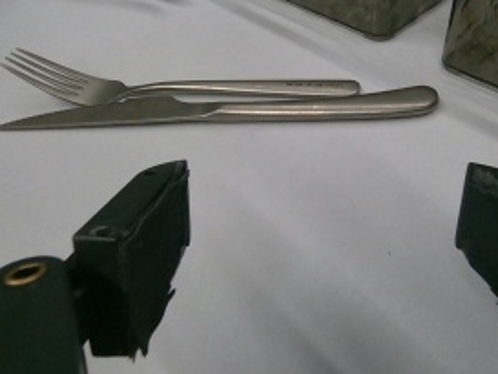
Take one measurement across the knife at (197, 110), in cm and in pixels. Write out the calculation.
Real size ≈ 21.3 cm
Opposite edges: (27, 118), (436, 101)
Size in the image = √((436 − 27)² + (118 − 101)²) = 409 px
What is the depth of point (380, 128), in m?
0.184
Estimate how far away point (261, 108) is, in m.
0.198
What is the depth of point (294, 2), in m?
0.270
